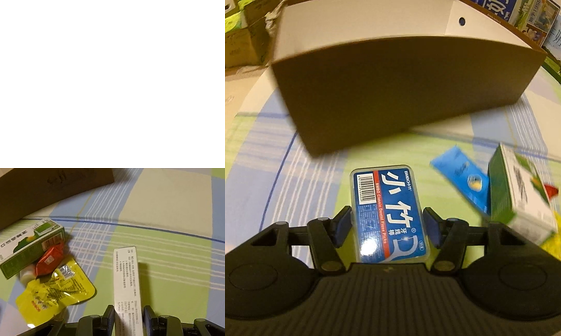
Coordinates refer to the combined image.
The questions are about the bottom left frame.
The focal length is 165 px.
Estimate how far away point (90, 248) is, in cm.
23.6
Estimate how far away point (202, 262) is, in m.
0.202
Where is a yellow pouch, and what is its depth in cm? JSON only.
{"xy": [57, 294], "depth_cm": 19.3}
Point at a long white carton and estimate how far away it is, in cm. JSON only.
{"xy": [127, 284], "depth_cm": 14.5}
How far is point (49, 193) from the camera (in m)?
0.269
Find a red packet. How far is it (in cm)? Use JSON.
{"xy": [50, 261], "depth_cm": 20.7}
